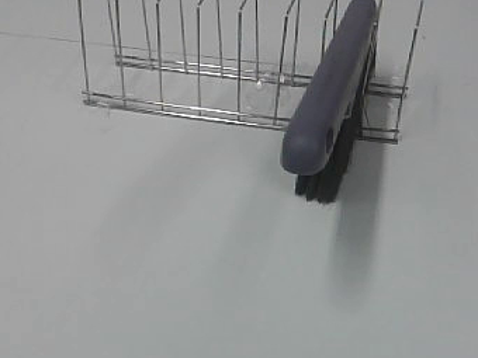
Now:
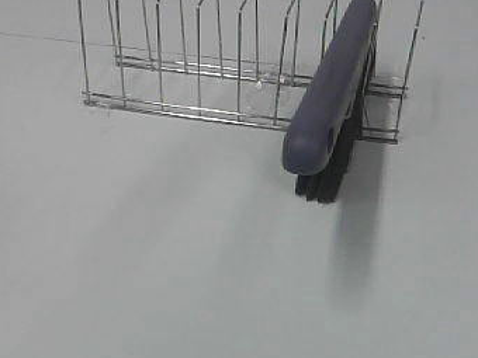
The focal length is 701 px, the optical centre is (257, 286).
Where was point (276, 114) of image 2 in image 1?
[276, 114]
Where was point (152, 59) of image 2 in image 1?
[152, 59]
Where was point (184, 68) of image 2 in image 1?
[185, 67]
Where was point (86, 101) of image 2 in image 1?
[86, 101]
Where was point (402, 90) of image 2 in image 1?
[402, 90]
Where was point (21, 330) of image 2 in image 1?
[20, 330]
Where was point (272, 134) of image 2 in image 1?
[272, 133]
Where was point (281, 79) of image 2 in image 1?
[282, 79]
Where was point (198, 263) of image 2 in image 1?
[198, 263]
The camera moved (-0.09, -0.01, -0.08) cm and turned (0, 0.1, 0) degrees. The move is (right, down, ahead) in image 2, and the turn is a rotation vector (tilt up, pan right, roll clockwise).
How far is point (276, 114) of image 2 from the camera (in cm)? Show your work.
In image 1: (276, 114)
Lens distortion: small
With the camera's turn undone = (276, 114) rotated by (0, -0.1, 0) degrees = (275, 114)
Parallax in x = 275 - 276 = -1 px, too small to triangulate
Depth by eye ≈ 66.6 cm
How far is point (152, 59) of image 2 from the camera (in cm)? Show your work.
In image 1: (152, 59)
Lens distortion: small
With the camera's turn undone = (152, 59) rotated by (0, -0.1, 0) degrees = (151, 59)
Parallax in x = 151 - 152 = -1 px, too small to triangulate
Depth by eye ≈ 73.2 cm
